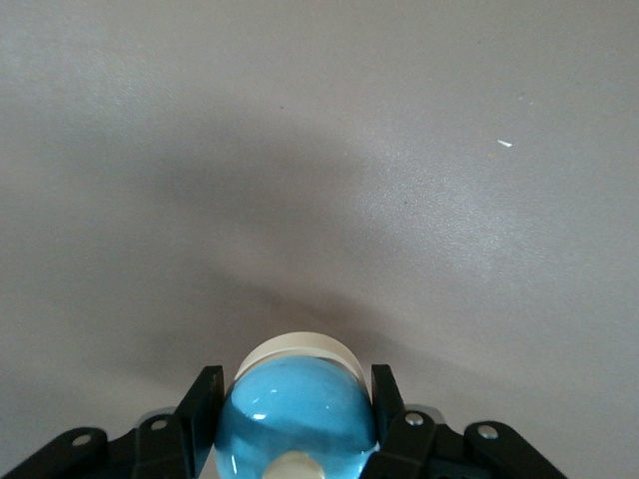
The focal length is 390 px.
- the spot at column 509, row 90 camera distance (cm): 17.2
- the spot at column 407, row 73 camera distance (cm): 17.3
- the spot at column 547, row 108 camera distance (cm): 17.2
- the spot at column 68, row 413 camera distance (cm): 20.0
